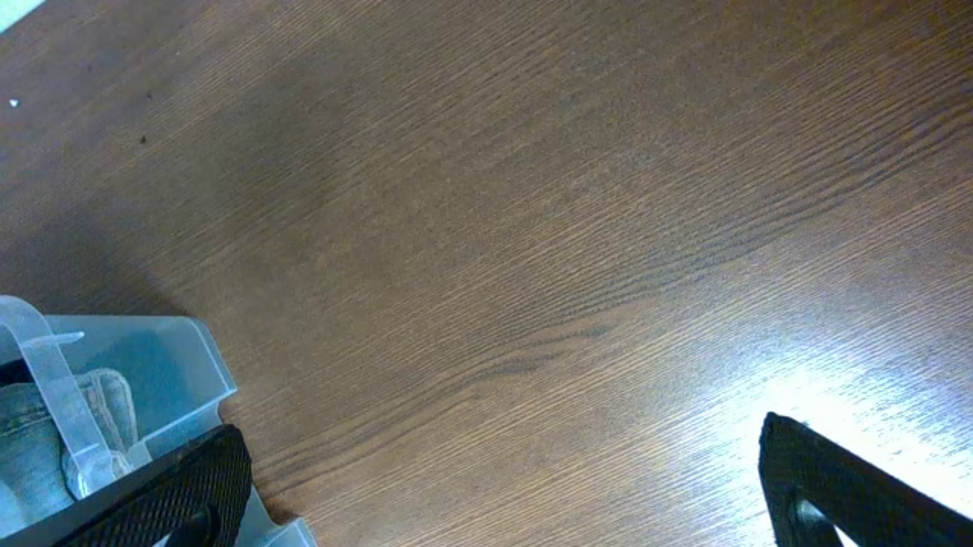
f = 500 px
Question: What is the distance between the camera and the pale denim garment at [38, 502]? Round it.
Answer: 24 centimetres

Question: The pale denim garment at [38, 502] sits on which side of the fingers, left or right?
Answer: left

